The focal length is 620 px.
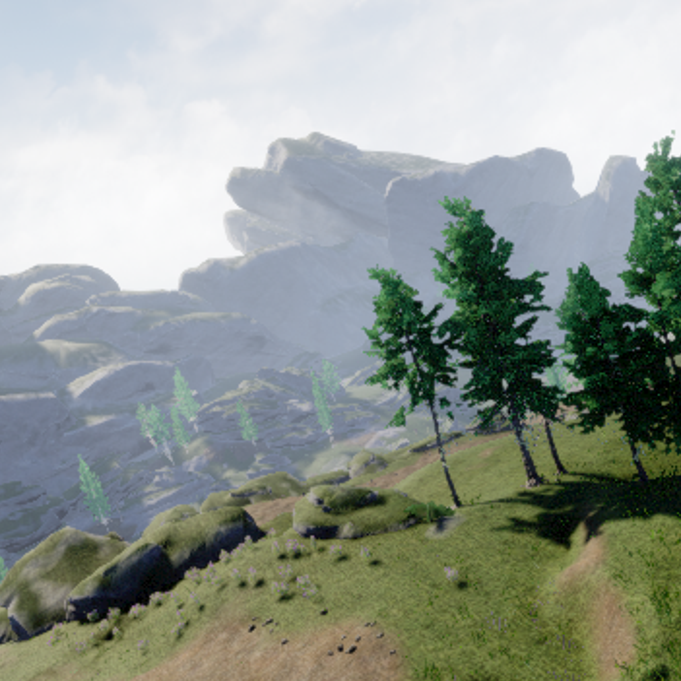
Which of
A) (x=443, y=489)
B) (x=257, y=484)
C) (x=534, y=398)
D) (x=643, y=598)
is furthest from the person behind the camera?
(x=257, y=484)

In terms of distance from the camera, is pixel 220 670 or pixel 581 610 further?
pixel 220 670

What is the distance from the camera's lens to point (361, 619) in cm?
2328

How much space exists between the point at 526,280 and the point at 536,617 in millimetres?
13998

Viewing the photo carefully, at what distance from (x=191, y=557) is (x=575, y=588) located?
21874 millimetres

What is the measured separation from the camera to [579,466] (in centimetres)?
3081

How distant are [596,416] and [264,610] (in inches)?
625

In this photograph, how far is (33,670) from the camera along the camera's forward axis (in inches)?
1266

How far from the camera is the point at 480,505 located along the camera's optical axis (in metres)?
29.8

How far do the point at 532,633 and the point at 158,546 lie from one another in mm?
23077

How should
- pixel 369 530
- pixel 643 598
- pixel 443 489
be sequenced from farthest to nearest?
1. pixel 443 489
2. pixel 369 530
3. pixel 643 598

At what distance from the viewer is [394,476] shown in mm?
63970

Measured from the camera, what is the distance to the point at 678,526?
66.6ft

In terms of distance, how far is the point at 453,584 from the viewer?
23.6 meters

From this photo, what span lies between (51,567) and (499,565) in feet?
103

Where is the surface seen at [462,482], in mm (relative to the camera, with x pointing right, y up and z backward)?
(6772, -8098, -35792)

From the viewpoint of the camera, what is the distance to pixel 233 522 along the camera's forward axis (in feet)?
116

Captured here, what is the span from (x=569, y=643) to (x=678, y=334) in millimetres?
12197

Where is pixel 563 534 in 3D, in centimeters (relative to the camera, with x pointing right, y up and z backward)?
(850, -754, -2468)

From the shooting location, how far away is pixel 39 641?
3603 centimetres

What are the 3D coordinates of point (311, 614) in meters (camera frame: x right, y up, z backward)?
(-1.26, -11.05, -25.07)

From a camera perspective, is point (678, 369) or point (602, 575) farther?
point (678, 369)
